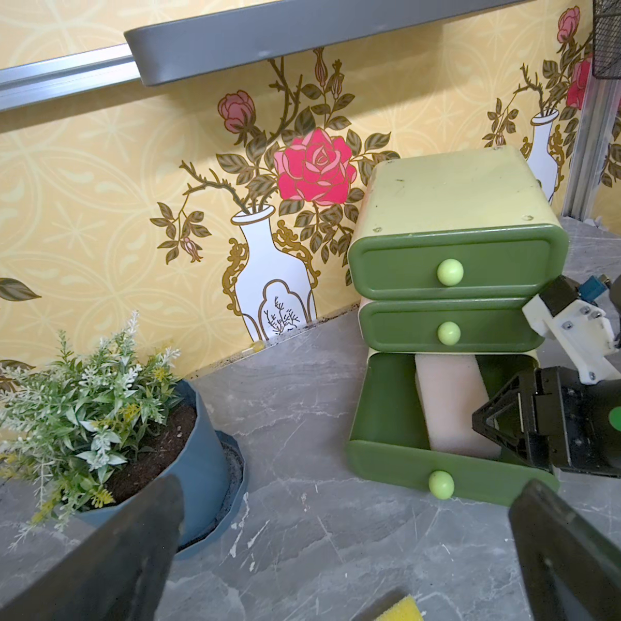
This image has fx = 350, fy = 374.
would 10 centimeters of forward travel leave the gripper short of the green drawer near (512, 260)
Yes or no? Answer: Yes
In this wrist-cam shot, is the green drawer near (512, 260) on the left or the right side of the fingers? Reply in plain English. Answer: Should be right.
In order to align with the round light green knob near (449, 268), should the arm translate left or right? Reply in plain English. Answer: I'm going with right.
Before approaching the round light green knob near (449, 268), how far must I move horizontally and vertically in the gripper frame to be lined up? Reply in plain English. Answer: Move 9.4 centimeters to the right and 2.3 centimeters down.
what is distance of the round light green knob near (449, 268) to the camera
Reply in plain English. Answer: That's 29.9 centimeters.
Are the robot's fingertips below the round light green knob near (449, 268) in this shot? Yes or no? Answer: Yes.
